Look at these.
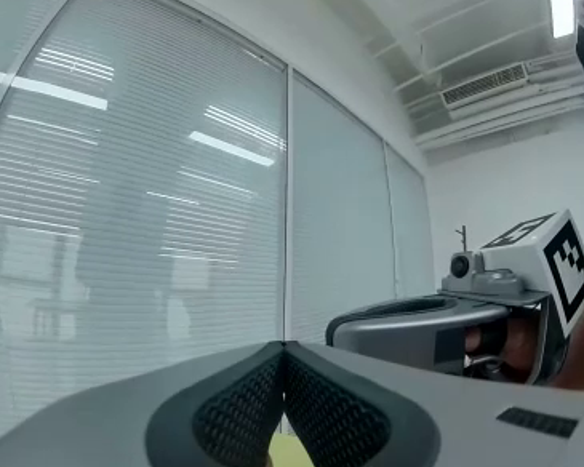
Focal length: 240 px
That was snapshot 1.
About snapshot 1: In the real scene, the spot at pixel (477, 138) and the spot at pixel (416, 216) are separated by 1.4 metres, point to point.
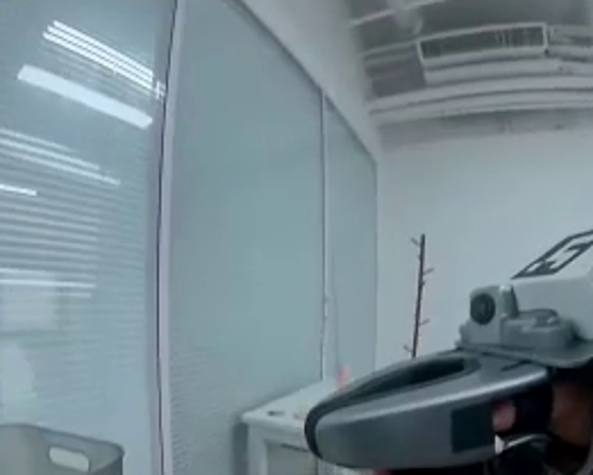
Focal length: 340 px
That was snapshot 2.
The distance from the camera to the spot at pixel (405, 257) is 2.8 metres.
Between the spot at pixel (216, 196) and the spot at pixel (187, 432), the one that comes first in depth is the spot at pixel (187, 432).
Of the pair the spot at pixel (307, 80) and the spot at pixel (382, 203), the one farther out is the spot at pixel (382, 203).
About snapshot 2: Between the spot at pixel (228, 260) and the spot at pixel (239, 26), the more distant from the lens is the spot at pixel (239, 26).
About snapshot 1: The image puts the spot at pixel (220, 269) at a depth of 0.8 metres.
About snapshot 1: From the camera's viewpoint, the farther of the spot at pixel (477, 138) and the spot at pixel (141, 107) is the spot at pixel (477, 138).
